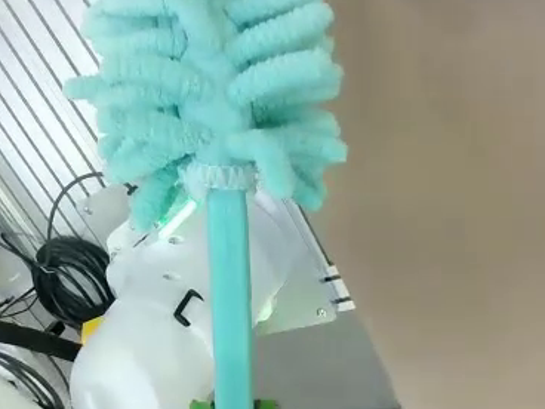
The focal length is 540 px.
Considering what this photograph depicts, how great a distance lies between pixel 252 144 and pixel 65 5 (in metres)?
0.407

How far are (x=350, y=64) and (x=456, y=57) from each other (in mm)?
64

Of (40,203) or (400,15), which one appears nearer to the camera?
(400,15)

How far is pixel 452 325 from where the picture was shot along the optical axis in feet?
1.257

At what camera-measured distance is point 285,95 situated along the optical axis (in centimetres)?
11.6

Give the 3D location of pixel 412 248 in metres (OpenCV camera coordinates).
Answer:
(0.097, 0.028, 0.365)

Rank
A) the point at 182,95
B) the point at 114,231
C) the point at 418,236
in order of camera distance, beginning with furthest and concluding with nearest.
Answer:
the point at 114,231
the point at 418,236
the point at 182,95

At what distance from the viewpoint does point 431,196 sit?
0.339 metres

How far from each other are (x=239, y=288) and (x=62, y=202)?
49.1 centimetres

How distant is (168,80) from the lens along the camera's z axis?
0.114 m

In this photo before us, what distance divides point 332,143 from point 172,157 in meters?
0.036

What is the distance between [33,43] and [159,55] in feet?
1.405

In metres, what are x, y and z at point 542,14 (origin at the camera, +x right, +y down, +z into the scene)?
(0.148, -0.106, 0.257)

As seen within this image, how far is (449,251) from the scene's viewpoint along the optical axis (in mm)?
355

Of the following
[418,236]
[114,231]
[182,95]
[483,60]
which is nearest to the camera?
[182,95]

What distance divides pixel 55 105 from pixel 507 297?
0.439 m

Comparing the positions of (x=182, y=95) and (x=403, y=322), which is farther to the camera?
(x=403, y=322)

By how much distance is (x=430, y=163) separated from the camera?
329mm

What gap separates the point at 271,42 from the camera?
0.370 feet

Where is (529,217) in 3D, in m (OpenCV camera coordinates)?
(0.163, 0.003, 0.318)

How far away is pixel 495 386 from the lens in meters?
0.394

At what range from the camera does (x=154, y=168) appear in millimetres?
118

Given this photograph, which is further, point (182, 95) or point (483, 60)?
point (483, 60)
